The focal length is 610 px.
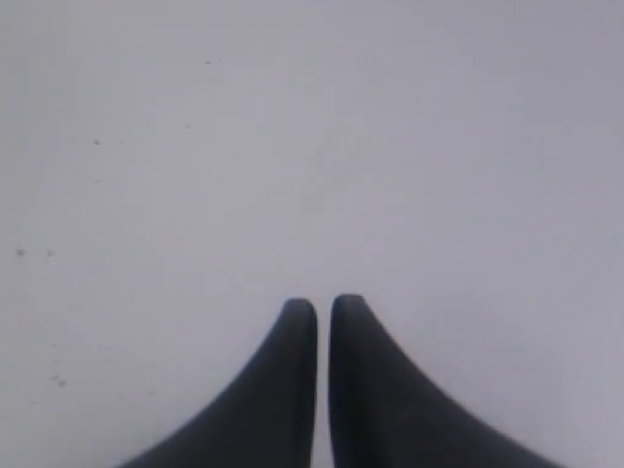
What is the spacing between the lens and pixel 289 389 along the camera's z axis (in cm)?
8.2

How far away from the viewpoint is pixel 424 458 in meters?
0.063

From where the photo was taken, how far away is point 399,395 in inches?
3.12

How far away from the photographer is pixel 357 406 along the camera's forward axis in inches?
3.20

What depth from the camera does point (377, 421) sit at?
0.074m

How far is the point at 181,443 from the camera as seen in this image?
2.68 inches

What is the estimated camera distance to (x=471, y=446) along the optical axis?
66 mm
